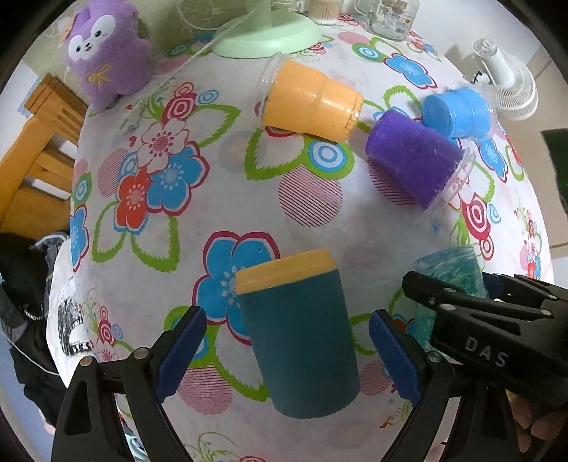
Looking at point <327, 87> and point <181, 208>, the camera sits closer to point <327, 87>.
Looking at point <319, 267> and point <378, 226>, the camera sits closer to point <319, 267>.
The depth of point <232, 114> is 0.19 m.
From the lens, point <428, 210> is about 0.18 m away.
The distance between the lens and point <104, 313> is 0.17 m.
